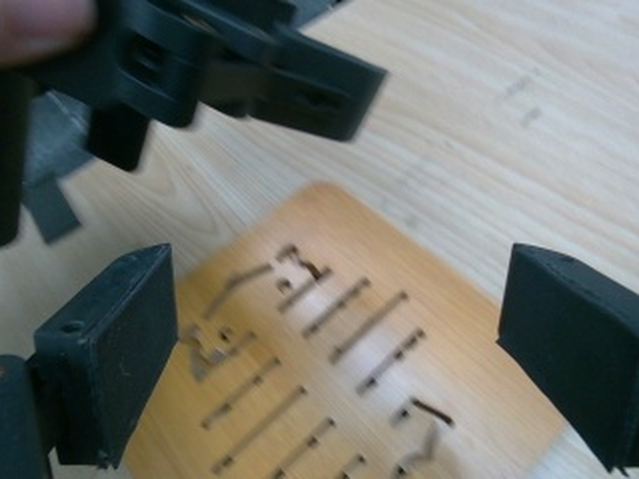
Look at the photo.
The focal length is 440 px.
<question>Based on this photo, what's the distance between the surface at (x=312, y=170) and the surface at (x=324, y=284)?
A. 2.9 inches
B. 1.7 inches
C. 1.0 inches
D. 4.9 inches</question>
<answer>A</answer>
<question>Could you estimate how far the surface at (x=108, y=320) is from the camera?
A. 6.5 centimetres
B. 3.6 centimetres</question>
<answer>A</answer>
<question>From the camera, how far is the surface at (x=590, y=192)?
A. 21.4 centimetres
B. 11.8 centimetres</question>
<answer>A</answer>
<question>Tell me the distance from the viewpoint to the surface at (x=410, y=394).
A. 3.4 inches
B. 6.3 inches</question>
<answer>B</answer>
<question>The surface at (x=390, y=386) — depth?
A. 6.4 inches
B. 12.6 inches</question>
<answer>A</answer>
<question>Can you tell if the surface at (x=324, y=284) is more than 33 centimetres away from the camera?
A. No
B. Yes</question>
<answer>A</answer>
